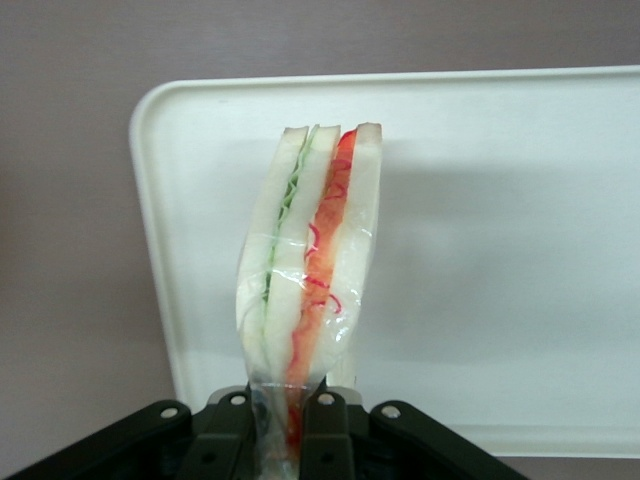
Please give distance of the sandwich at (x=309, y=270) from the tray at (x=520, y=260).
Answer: Around 17.1 cm
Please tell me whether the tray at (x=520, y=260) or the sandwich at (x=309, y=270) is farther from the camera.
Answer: The tray
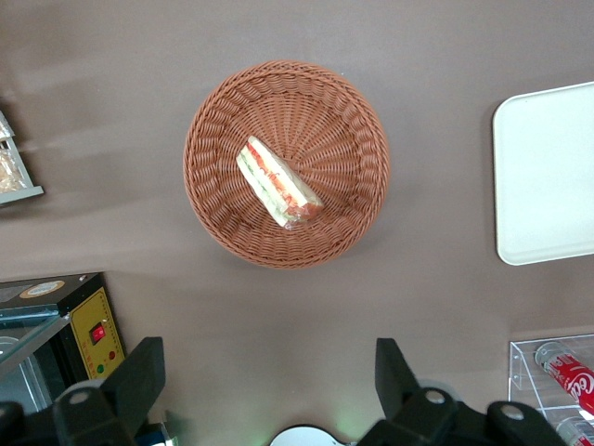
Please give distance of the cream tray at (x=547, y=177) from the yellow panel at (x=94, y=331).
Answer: Around 75.3 cm
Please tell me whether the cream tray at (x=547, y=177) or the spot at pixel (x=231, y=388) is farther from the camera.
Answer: The spot at pixel (x=231, y=388)
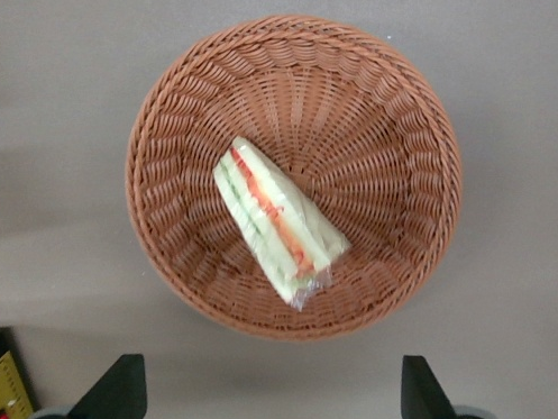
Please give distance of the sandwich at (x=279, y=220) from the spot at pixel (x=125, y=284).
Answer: Around 23.1 cm
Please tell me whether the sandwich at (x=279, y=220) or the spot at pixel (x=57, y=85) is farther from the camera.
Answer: The spot at pixel (x=57, y=85)
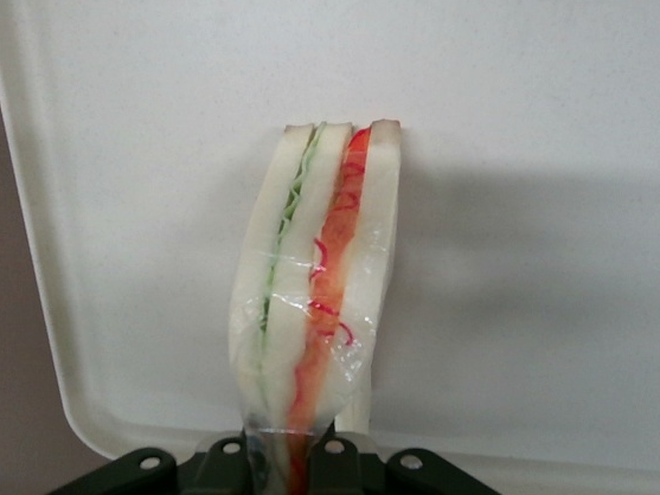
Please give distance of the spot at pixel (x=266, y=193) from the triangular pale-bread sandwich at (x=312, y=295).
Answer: Around 4.7 cm
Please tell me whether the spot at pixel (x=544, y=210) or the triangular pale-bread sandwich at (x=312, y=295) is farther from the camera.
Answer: The spot at pixel (x=544, y=210)
